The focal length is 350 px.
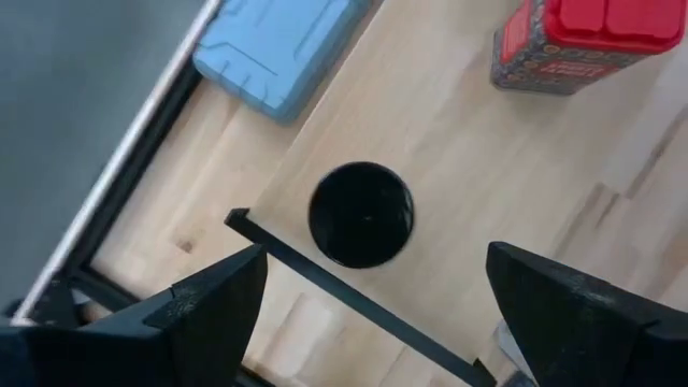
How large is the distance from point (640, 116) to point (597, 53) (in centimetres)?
28.7

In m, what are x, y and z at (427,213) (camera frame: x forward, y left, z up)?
(0.250, -0.058, -0.012)

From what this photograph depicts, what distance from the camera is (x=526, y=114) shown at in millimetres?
248

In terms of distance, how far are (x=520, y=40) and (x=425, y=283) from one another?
16.7cm

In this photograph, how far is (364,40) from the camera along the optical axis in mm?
252

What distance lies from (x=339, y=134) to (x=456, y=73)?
95 millimetres

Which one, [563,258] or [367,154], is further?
[563,258]

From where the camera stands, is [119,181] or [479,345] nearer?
[479,345]

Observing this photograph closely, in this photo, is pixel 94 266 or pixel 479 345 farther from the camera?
pixel 94 266

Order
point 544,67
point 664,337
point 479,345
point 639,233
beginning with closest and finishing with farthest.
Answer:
point 664,337 < point 544,67 < point 479,345 < point 639,233

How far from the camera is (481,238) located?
0.249m

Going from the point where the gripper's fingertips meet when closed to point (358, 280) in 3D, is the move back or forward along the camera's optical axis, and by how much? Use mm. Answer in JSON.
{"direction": "forward", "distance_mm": 142}

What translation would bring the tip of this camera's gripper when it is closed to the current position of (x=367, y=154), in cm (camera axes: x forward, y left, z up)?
(14.2, -0.5, 4.9)

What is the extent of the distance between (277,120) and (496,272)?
1.001ft

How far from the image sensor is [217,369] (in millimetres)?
74

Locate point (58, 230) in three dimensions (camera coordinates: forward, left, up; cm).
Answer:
(43.3, 36.2, -4.3)

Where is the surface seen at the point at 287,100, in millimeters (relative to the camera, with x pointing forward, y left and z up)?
(351, 59, 97)

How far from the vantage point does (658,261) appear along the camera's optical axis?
386 mm

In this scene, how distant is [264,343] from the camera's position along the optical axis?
0.400 metres

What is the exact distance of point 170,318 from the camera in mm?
61

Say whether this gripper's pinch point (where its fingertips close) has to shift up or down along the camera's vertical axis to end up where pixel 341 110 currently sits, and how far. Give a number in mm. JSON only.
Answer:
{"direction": "up", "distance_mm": 81}

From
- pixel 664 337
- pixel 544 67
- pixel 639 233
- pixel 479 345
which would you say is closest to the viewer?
pixel 664 337

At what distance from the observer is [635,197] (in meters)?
0.387

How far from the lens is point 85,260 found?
40.1 cm

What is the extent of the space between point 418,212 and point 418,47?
0.119 m

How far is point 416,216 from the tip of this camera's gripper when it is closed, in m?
0.146

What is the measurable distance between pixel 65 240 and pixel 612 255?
62.4 cm
